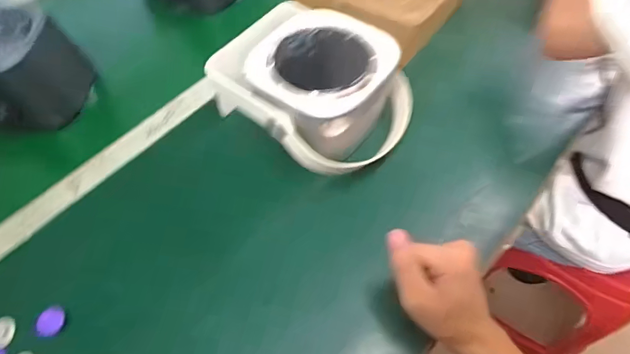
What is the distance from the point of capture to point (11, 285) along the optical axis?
373mm

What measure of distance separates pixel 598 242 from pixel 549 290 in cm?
63.4

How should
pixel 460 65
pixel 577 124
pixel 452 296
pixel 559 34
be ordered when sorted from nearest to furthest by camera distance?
pixel 452 296
pixel 559 34
pixel 577 124
pixel 460 65

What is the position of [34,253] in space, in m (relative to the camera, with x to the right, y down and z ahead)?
(-0.298, 0.081, 0.386)

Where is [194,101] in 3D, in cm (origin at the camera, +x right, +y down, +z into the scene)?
(-16.7, -10.3, 52.7)

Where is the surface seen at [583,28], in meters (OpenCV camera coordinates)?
(0.267, -0.147, 0.414)

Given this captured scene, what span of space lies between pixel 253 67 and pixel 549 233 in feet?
1.71

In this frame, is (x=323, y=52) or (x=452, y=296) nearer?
(x=452, y=296)

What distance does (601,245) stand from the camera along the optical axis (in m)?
0.59

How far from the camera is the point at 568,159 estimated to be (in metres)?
0.61

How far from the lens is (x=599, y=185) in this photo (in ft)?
1.78

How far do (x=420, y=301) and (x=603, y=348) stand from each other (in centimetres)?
110.9

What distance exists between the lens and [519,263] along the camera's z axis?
0.81m

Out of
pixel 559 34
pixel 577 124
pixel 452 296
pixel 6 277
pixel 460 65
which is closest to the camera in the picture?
pixel 452 296

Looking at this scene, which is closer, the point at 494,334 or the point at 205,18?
the point at 494,334

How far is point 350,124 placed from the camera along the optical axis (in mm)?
408

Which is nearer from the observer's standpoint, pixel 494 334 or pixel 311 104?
pixel 494 334

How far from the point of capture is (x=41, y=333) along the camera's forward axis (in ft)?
1.14

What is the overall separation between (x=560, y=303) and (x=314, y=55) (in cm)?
107.6

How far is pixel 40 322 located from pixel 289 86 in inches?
13.44

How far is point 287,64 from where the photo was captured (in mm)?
418

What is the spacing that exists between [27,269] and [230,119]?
283mm

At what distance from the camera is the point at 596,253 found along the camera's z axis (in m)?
0.60
